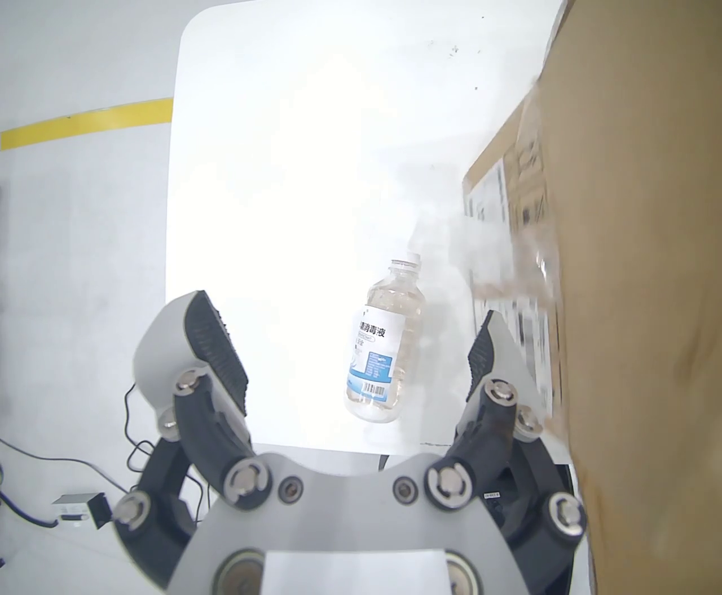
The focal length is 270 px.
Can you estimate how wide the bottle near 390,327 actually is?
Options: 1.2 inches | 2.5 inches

2.5 inches

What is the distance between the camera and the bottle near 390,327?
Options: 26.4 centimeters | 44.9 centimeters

26.4 centimeters

